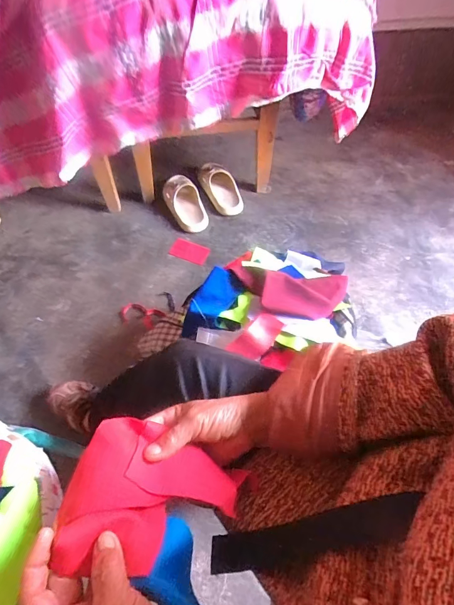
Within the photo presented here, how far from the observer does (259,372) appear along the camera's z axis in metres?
0.46

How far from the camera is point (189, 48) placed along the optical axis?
2.317 feet

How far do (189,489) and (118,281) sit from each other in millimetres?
724

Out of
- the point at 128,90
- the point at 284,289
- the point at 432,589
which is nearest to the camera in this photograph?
the point at 432,589

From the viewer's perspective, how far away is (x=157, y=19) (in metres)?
0.67

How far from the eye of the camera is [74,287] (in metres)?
0.98

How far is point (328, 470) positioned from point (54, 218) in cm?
102.0

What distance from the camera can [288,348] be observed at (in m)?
0.64

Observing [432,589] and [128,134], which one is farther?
[128,134]

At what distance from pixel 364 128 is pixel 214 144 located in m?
0.51

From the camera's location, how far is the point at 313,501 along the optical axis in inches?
14.23

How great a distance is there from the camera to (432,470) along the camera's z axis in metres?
0.30

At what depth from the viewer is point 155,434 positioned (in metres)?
0.37

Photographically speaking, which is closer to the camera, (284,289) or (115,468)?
(115,468)

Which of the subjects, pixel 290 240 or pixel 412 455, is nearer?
pixel 412 455

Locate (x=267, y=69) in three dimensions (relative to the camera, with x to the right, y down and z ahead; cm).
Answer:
(7.8, -45.2, 75.0)

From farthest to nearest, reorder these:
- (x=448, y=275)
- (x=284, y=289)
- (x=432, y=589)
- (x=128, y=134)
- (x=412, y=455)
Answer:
(x=448, y=275)
(x=128, y=134)
(x=284, y=289)
(x=412, y=455)
(x=432, y=589)

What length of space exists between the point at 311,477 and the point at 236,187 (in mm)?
910

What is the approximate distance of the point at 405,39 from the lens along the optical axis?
1.38m

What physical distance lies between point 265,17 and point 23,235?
0.80 meters

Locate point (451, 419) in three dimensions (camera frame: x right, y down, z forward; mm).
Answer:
(178, 94, 308)

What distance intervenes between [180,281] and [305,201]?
0.46 meters

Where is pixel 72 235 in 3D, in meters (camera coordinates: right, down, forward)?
(-0.429, -0.187, 1.076)
